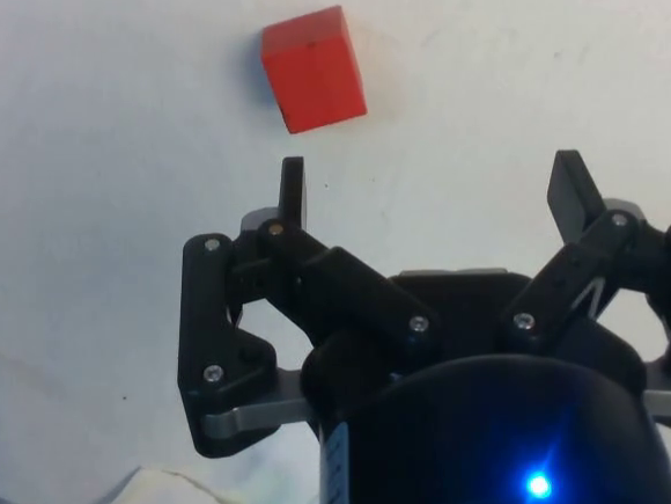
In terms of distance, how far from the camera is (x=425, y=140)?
1.570 ft

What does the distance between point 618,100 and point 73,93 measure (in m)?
0.353

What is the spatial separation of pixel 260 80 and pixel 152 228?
139 millimetres

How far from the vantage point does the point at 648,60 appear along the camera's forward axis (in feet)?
1.483

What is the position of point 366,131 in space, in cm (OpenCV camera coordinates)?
(2.1, -8.1, 47.4)

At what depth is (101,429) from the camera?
62.6 cm

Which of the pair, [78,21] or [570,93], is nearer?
[78,21]

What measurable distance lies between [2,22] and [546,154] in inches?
14.02

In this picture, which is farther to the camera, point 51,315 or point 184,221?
point 51,315

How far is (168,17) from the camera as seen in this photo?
432 millimetres

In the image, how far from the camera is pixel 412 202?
50.5 centimetres

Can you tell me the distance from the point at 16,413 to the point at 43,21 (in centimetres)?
34.4

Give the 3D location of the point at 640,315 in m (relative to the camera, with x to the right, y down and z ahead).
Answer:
(0.246, 0.052, 0.569)

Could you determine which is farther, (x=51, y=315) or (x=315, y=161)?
(x=51, y=315)

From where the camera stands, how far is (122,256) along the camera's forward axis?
0.526 m

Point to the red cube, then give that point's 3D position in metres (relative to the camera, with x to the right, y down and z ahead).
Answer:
(315, 70), at (-0.011, -0.101, 0.397)

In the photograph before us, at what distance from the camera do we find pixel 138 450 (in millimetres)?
641

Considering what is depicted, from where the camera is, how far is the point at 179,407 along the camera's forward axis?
2.013 feet
